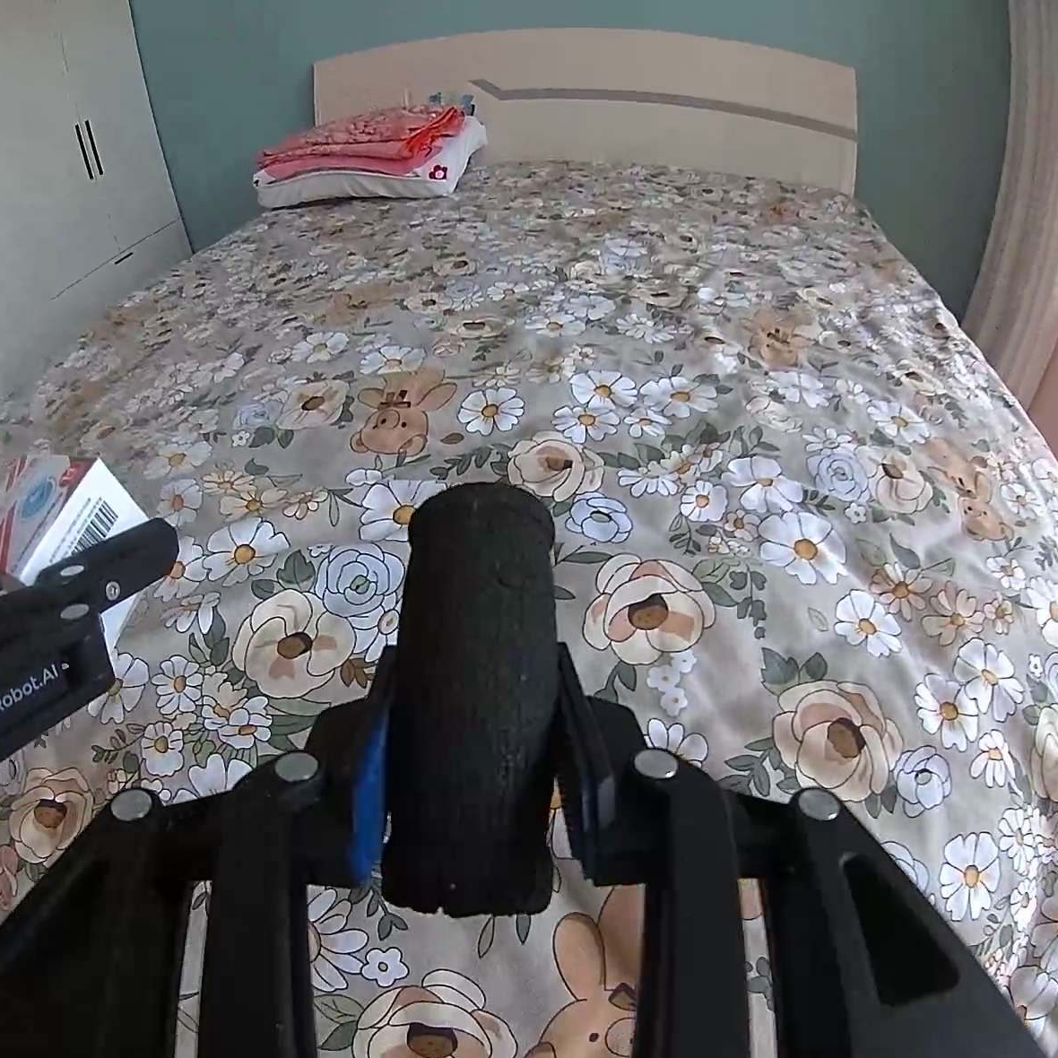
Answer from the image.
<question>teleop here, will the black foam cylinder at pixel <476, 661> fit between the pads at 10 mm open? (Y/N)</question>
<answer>N</answer>
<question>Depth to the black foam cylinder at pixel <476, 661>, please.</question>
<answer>about 0.093 m</answer>
